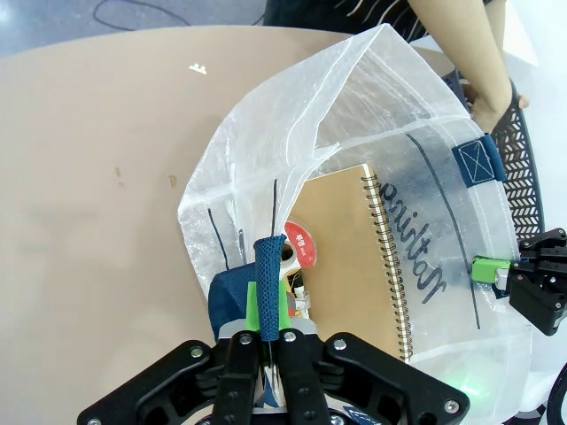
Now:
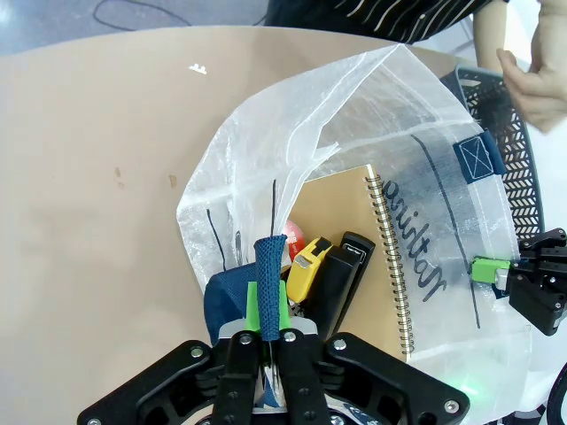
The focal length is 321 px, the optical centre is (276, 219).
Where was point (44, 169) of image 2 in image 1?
[44, 169]
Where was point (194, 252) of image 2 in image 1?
[196, 252]
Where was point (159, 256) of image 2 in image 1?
[158, 256]
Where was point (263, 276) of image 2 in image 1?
[262, 277]
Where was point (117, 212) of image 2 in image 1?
[117, 213]
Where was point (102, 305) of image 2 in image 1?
[102, 306]
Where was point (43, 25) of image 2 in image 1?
[43, 25]
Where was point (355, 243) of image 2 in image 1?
moved
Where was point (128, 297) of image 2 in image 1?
[127, 298]
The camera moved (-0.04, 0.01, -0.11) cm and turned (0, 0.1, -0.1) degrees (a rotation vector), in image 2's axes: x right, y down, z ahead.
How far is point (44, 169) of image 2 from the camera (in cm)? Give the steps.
Same point in image 1: (44, 169)
Lens distortion: too large to triangulate
Estimated depth ~ 27.2 cm
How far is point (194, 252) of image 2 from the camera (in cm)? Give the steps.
Same point in image 1: (196, 252)
Lens distortion: small
With the camera's turn undone = (196, 252) rotated by (0, -0.1, 0.1) degrees = (195, 252)
Parallax in x = 195 - 194 = 1 px, too small to triangulate
Estimated depth ~ 32.9 cm
